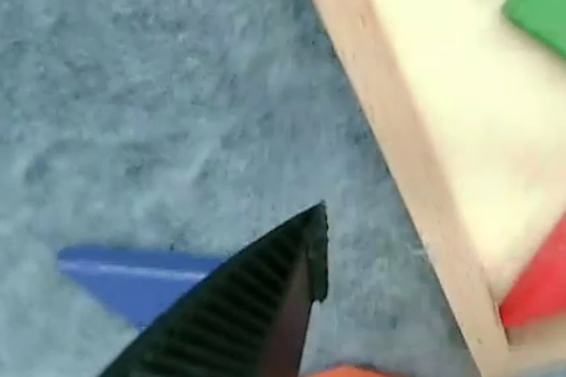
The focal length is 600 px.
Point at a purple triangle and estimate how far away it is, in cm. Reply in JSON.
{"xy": [134, 282], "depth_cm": 14.1}
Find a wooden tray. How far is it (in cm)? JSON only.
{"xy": [492, 132], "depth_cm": 12.8}
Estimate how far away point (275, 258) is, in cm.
11.2
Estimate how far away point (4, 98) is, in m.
0.131
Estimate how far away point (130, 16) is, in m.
0.121
